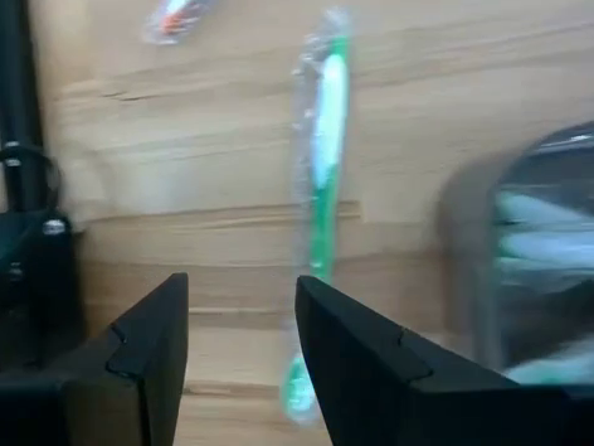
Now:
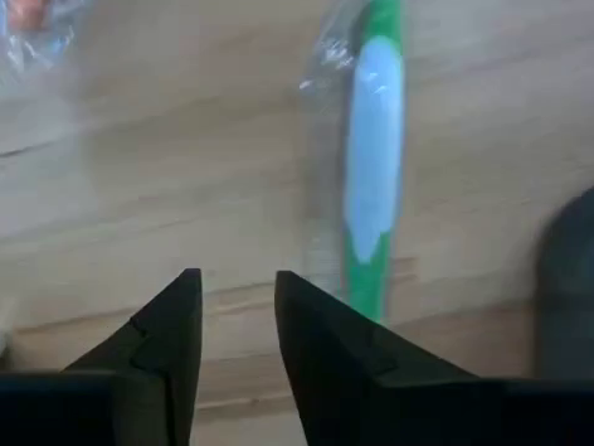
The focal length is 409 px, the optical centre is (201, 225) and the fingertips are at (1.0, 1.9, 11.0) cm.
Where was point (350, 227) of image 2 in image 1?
[314, 173]
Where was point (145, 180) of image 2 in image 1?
[198, 125]
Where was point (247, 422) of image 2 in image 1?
[235, 333]
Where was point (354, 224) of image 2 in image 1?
[316, 172]
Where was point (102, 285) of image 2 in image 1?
[159, 192]
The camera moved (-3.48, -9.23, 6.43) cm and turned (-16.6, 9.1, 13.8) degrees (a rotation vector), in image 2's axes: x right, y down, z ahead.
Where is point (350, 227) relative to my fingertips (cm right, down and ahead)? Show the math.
Same point in image 1: (314, 173)
Lens distortion: small
Corrected for the turn = (314, 173) rotated by (16.6, -9.1, -13.8) degrees = (222, 29)
Shift in y = 29 - 227 = -198 px
Pixels from centre = 29 - 225 = -196 px
Depth = (focal length · move down - pixels from centre · move ahead) / shift = (409 · (-9.23) - (-196) · 6.43) / (-198) = (-3775.07 - (-1260.28)) / (-198) = -2514.79 / (-198) = 12.7 cm
Right of the camera = (x - centre x) · depth / focal length = (350 - 201) · 12.7 / 409 = 4.6 cm
Down from the camera = (y - centre y) · depth / focal length = (227 - 225) · 12.7 / 409 = 0.1 cm
From the fingertips = (right, down, depth) - fingertips = (4.6, 0.1, 12.7) - (1.0, 1.9, 11.0) = (3.6, -1.8, 1.7) cm
Between the fingers? no
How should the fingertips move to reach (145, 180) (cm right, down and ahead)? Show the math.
Same point in image 1: (198, 125)
Lens distortion: small
Corrected for the turn = (198, 125) rotated by (16.6, -9.1, -13.8) degrees = (85, -4)
Shift in y = -4 - 180 = -184 px
Pixels from centre = -4 - 225 = -229 px
Depth = (focal length · move down - pixels from centre · move ahead) / shift = (409 · (-9.23) - (-229) · 6.43) / (-184) = (-3775.07 - (-1472.47)) / (-184) = -2302.6 / (-184) = 12.5 cm
Right of the camera = (x - centre x) · depth / focal length = (145 - 201) · 12.5 / 409 = -1.7 cm
Down from the camera = (y - centre y) · depth / focal length = (180 - 225) · 12.5 / 409 = -1.4 cm
From the fingertips = (right, down, depth) - fingertips = (-1.7, -1.4, 12.5) - (1.0, 1.9, 11.0) = (-2.7, -3.3, 1.5) cm
Between the fingers? no
